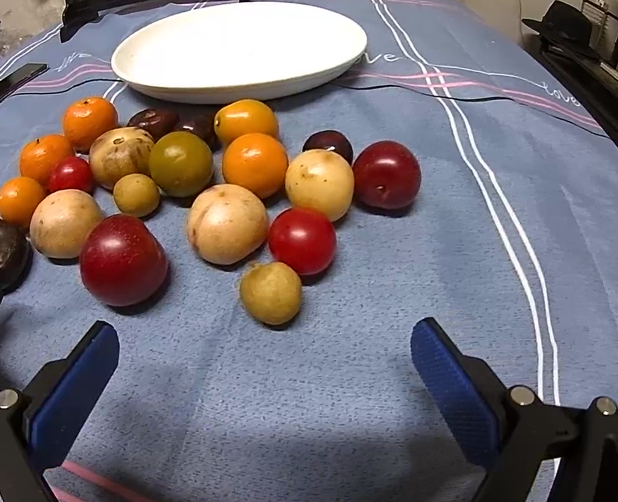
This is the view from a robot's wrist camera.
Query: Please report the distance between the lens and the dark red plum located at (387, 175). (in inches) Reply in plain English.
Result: I'd say 7.0 inches.
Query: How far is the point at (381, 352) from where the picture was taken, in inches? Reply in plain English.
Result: It's roughly 5.6 inches from the lens.
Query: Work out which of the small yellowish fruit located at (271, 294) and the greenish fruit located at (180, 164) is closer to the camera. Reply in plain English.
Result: The small yellowish fruit is the nearer one.
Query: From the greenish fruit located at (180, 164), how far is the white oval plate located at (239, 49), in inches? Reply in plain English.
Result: My estimate is 8.9 inches.
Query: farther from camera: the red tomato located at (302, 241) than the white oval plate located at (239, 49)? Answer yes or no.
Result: No
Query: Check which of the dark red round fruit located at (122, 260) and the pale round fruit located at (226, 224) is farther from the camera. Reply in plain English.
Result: It would be the pale round fruit.
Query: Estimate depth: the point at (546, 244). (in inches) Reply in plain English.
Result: Maybe 7.1 inches.
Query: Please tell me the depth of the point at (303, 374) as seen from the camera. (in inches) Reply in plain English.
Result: The depth is 5.3 inches.
